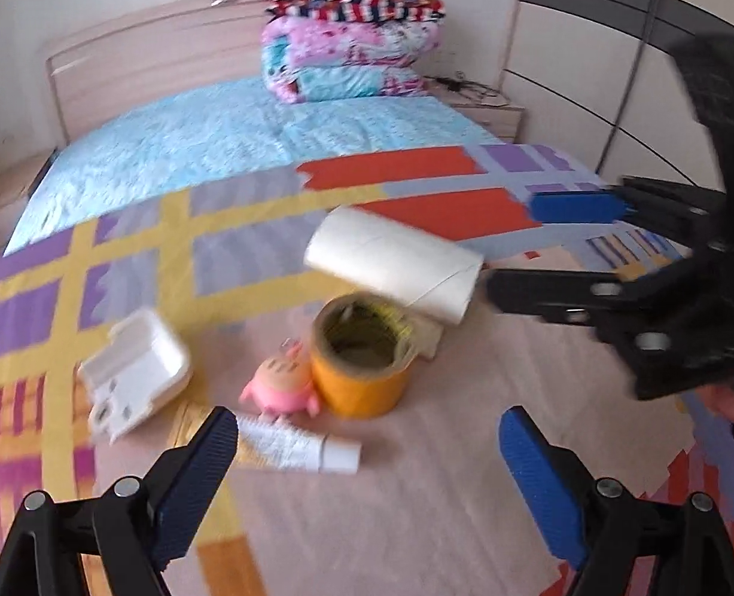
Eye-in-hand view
Input: How far does the surface at 602,150 sit from the surface at 502,87 in metres? Digits only.
Output: 0.79
Input: Estimate depth: the surface at 264,181. In metres, please. Digits only.
Output: 0.30
Input: Hey, which is nearer the camera, the surface at 347,558 or the surface at 204,99?
Output: surface at 347,558
